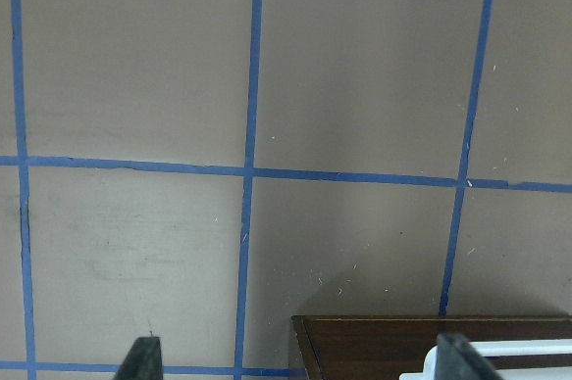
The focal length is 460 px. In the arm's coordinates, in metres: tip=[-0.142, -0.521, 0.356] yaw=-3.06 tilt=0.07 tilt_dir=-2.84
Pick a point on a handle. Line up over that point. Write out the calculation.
Handle: at (543, 377)
Spot straight below the gripper: (261, 204)
Offset right in the picture ≈ 0.225 m
Offset up in the picture ≈ -0.129 m
Picture right, in the arm's axes = (cos(yaw), sin(yaw)) = (cos(-3.06), sin(-3.06)) = (-0.997, -0.082)
Picture up, in the arm's axes = (-sin(yaw), cos(yaw)) = (0.082, -0.997)
Move = offset right · picture right + offset up · picture up = 0.225 · (-0.997, -0.082) + (-0.129) · (0.082, -0.997) = (-0.235, 0.110) m
Target = tip + move = (-0.142, -0.521) + (-0.235, 0.110) = (-0.377, -0.411) m
Length of the move = √((-0.235)² + 0.110²) = 0.259 m
Lined up to begin with (within 0.02 m)? 0.259 ≥ 0.02, so no
